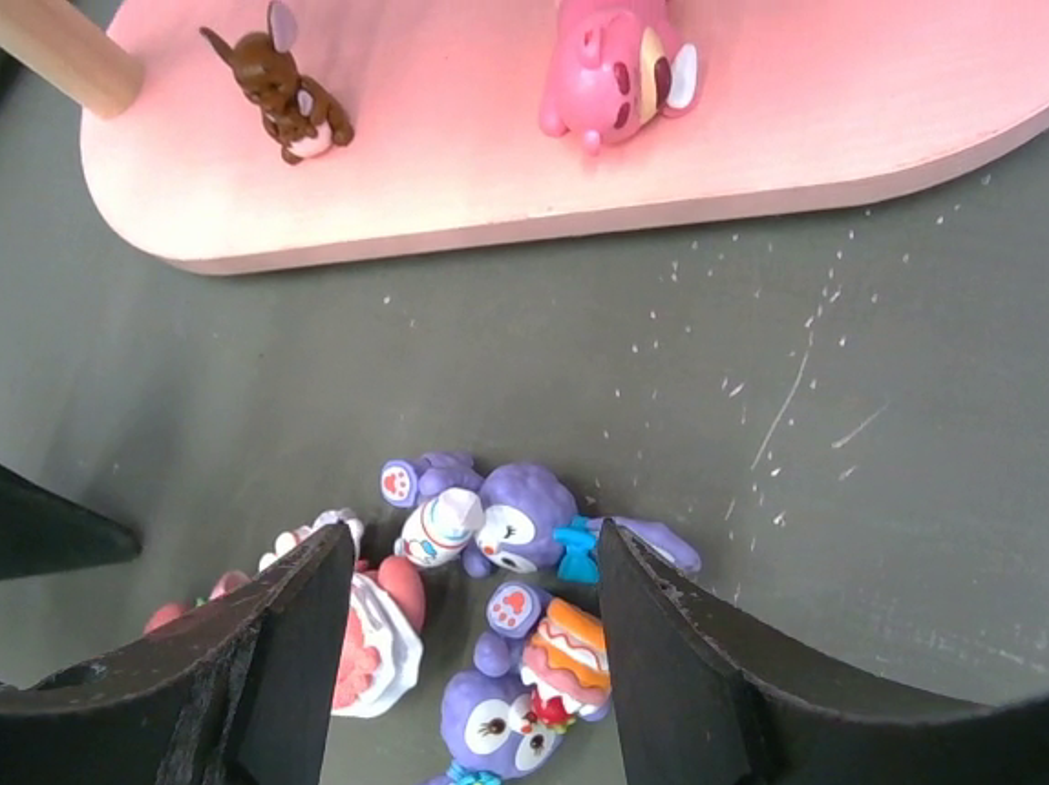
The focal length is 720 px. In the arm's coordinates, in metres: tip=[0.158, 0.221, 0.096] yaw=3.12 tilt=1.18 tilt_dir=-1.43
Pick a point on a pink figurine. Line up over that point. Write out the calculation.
Pink figurine: pixel (622, 61)
Going straight down, the gripper lands at: (563, 568)
Error right in the image ≈ 0.033 m
Error up in the image ≈ 0.128 m
Image right, in the arm's axes = (cos(yaw), sin(yaw)) = (cos(3.12), sin(3.12)) = (-1.000, 0.022)
Image up, in the arm's axes = (-sin(yaw), cos(yaw)) = (-0.022, -1.000)
Move = error right × image right + error up × image up = 0.033 × (-1.000, 0.022) + 0.128 × (-0.022, -1.000) = (-0.036, -0.127) m
Goal = tip + move = (0.158, 0.221) + (-0.036, -0.127) = (0.122, 0.094) m
Distance to move = √((-0.036)² + (-0.127)²) = 0.132 m
Lined up before the move (within 0.02 m)? 0.132 ≥ 0.02, so no
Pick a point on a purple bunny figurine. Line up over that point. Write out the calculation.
Purple bunny figurine: pixel (496, 738)
Going straight down, the gripper lands at: (563, 568)
Error right in the image ≈ -0.018 m
Error up in the image ≈ -0.046 m
Image right, in the arm's axes = (cos(yaw), sin(yaw)) = (cos(3.12), sin(3.12)) = (-1.000, 0.022)
Image up, in the arm's axes = (-sin(yaw), cos(yaw)) = (-0.022, -1.000)
Move = error right × image right + error up × image up = -0.018 × (-1.000, 0.022) + (-0.046) × (-0.022, -1.000) = (0.019, 0.046) m
Goal = tip + move = (0.158, 0.221) + (0.019, 0.046) = (0.177, 0.267) m
Distance to move = √(0.019² + 0.046²) = 0.050 m
Lined up before the move (within 0.02 m)? 0.050 ≥ 0.02, so no
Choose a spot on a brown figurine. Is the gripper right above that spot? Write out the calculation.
Brown figurine: pixel (304, 117)
Going straight down, the gripper lands at: (563, 568)
Error right in the image ≈ -0.078 m
Error up in the image ≈ 0.153 m
Image right, in the arm's axes = (cos(yaw), sin(yaw)) = (cos(3.12), sin(3.12)) = (-1.000, 0.022)
Image up, in the arm's axes = (-sin(yaw), cos(yaw)) = (-0.022, -1.000)
Move = error right × image right + error up × image up = -0.078 × (-1.000, 0.022) + 0.153 × (-0.022, -1.000) = (0.075, -0.155) m
Goal = tip + move = (0.158, 0.221) + (0.075, -0.155) = (0.233, 0.066) m
Distance to move = √(0.075² + (-0.155)²) = 0.172 m
Lined up (within 0.02 m)? 0.172 ≥ 0.02, so no
